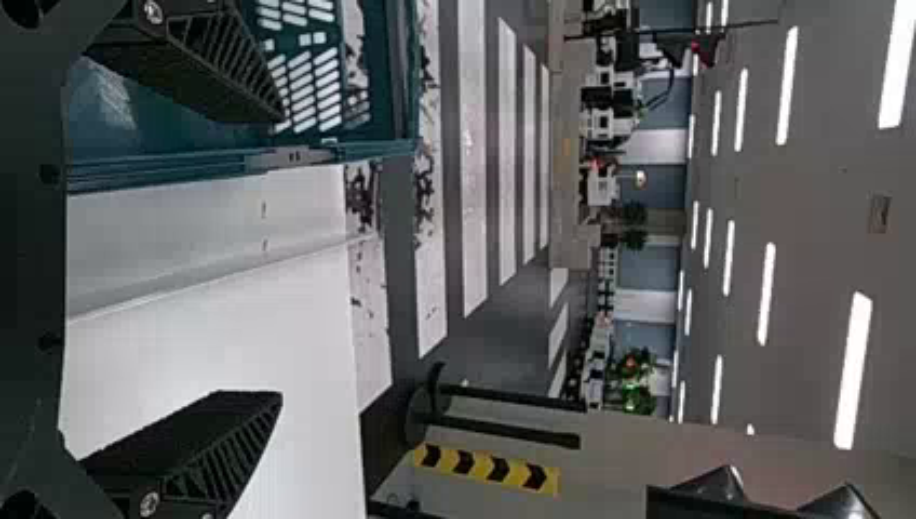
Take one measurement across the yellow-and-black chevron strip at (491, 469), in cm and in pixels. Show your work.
Actual span ~ 76.7 cm
Edges: (416, 453), (557, 483)
Apparent span = sqrt((557 - 416)**2 + (483 - 453)**2) = 144 px
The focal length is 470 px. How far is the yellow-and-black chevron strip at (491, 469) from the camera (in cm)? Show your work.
Distance from the camera = focal length * actual span / apparent span = 470 * 76.7 / 144 = 250.3 cm
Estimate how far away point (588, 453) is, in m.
2.568
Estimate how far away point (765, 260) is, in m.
5.627
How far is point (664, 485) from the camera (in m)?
2.311
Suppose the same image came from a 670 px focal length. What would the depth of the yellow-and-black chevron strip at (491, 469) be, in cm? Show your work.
Distance from the camera = focal length * actual span / apparent span = 670 * 76.7 / 144 = 356.9 cm
